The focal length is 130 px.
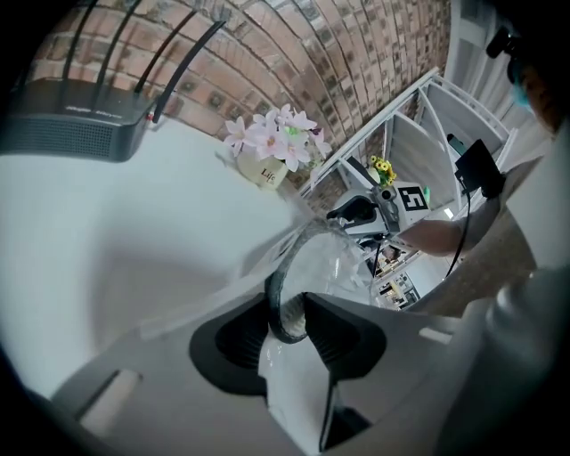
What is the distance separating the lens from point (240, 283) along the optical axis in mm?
127

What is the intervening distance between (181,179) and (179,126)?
0.219 m

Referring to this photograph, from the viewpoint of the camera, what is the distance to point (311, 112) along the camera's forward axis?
0.399m

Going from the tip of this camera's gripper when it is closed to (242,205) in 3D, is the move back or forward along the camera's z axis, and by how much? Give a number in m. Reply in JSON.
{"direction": "forward", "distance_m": 0.106}

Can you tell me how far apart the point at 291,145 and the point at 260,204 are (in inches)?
4.92

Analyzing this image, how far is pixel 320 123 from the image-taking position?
0.454 metres

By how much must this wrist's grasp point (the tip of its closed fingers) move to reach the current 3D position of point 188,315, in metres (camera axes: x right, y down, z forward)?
(-0.078, 0.013, -0.034)

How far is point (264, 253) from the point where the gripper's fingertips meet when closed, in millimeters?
79

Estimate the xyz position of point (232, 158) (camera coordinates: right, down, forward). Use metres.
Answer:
(-0.134, -0.177, 0.314)

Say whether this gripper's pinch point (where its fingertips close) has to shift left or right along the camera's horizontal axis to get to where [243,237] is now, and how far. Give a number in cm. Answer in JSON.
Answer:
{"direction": "left", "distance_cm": 6.0}

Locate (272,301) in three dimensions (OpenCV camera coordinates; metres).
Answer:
(-0.008, 0.057, 0.093)

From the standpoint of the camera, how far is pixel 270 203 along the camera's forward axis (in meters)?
0.298

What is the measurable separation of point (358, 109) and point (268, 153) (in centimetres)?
59.9

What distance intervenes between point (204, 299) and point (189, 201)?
112 mm

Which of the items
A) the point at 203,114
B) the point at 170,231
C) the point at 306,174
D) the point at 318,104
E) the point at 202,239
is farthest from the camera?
the point at 306,174

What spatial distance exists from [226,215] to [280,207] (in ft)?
0.552

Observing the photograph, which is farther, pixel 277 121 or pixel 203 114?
pixel 203 114

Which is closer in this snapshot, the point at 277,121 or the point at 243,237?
the point at 243,237

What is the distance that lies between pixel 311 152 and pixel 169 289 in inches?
12.30

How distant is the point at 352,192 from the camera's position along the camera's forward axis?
0.239 m

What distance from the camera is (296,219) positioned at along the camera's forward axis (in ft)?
1.135

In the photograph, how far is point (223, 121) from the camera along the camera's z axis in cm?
30.2

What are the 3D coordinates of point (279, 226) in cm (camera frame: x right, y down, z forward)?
(-0.8, 0.1, 25.7)

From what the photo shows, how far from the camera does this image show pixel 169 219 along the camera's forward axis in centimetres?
10.8

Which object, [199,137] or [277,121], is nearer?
[277,121]

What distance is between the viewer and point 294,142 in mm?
217

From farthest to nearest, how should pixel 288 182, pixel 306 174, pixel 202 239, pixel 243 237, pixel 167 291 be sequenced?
1. pixel 306 174
2. pixel 288 182
3. pixel 243 237
4. pixel 202 239
5. pixel 167 291
